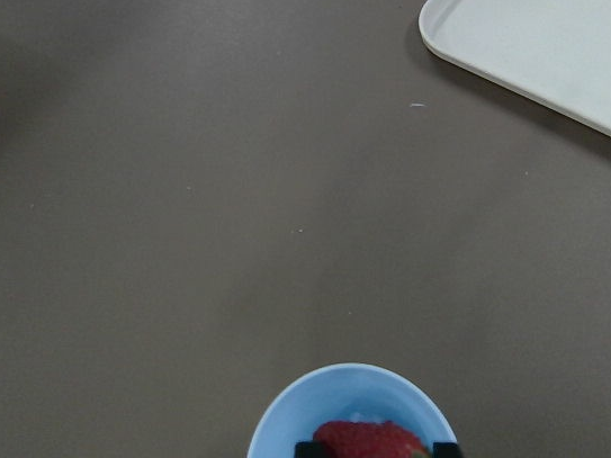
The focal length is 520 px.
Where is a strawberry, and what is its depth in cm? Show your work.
Pixel: (351, 440)
Edge pixels: (314, 439), (419, 439)
Size in the image = 419 − 314 = 105 px
Physical size ≈ 3.0 cm
Distance from the camera = focal length × physical size ÷ size in the image = 520 × 3.0 ÷ 105 = 14.9 cm
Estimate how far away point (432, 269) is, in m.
0.293
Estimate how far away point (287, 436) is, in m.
0.212
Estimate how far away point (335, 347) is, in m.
0.281
